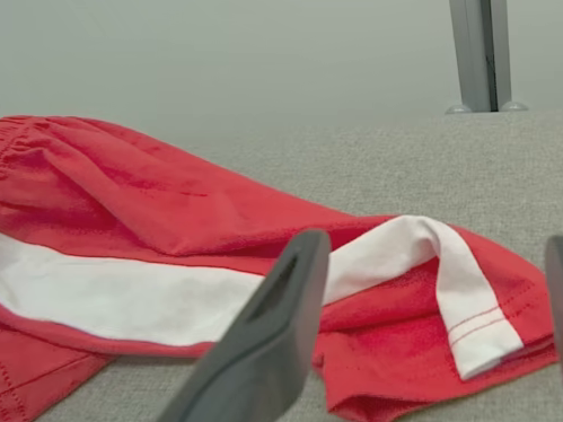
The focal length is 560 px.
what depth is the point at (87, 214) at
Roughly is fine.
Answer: roughly 11 inches
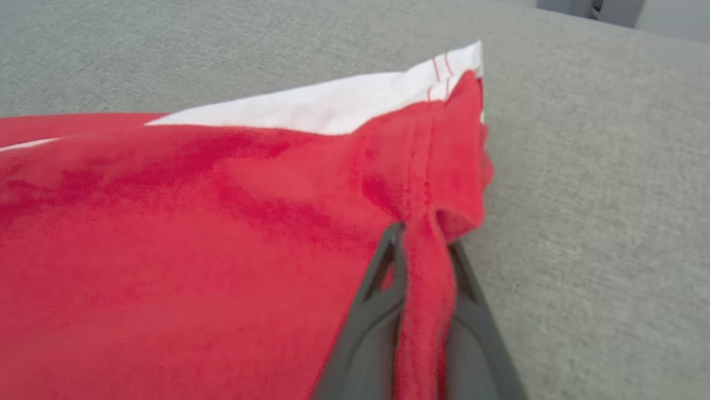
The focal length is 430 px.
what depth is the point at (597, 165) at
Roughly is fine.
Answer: roughly 6 inches
